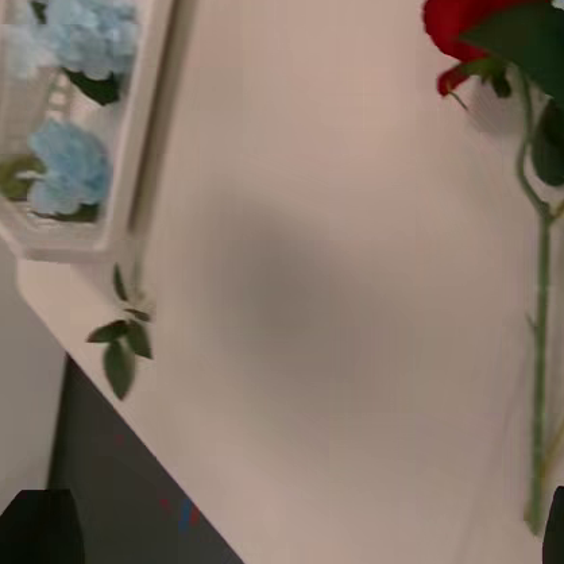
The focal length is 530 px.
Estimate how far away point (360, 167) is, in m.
0.38
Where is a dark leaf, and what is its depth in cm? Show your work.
Pixel: (138, 337)
Endpoints: (134, 321), (141, 356)
Size in pixels = √((141 - 134)² + (356 - 321)²) = 36 px
Physical size ≈ 4.1 cm
Distance = focal length · physical size / size in pixels = 530 · 4.1 / 36 = 60.4 cm
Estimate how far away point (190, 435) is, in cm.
52.7
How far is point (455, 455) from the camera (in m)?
0.32
